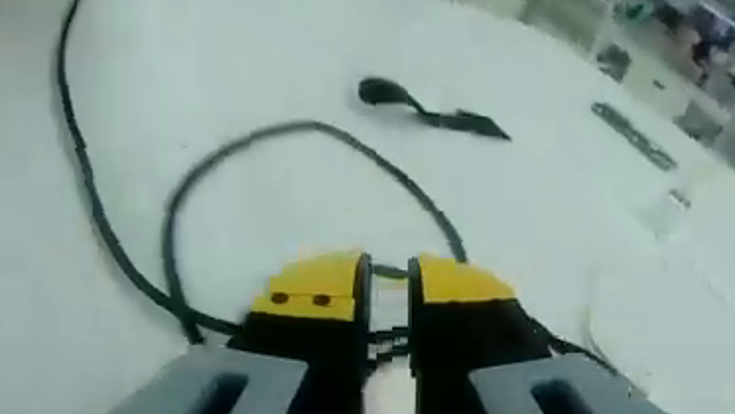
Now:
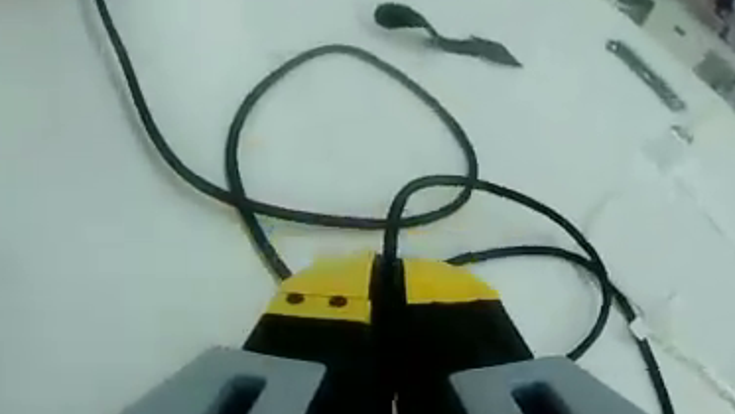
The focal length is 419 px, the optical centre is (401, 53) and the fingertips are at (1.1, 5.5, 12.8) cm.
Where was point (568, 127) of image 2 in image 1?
[559, 199]
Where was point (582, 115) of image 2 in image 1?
[572, 186]
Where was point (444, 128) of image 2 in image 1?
[422, 210]
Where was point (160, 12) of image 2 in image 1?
[122, 76]
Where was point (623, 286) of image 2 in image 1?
[621, 362]
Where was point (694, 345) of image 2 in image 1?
[701, 407]
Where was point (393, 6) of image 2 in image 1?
[377, 82]
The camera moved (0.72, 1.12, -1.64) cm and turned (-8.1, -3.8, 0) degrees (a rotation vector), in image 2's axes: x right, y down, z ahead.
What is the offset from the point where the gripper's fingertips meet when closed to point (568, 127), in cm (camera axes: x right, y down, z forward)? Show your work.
Same point in image 1: (559, 199)
Lens distortion: too large to triangulate
Estimated depth ≈ 29.5 cm
Right of the camera ≈ 12.6 cm
Down from the camera ≈ 5.5 cm
From the fingertips = (right, down, depth) − fingertips = (12.6, 5.5, 29.5) − (1.1, 5.5, 12.8) = (11.5, 0.0, 16.7) cm
Between the fingers? no
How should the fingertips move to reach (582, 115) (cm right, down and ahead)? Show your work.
Same point in image 1: (572, 186)
Lens distortion: too large to triangulate
Estimated depth ≈ 32.1 cm
Right of the camera ≈ 14.9 cm
Down from the camera ≈ 5.1 cm
From the fingertips = (right, down, depth) − fingertips = (14.9, 5.1, 32.1) − (1.1, 5.5, 12.8) = (13.8, -0.4, 19.3) cm
Between the fingers? no
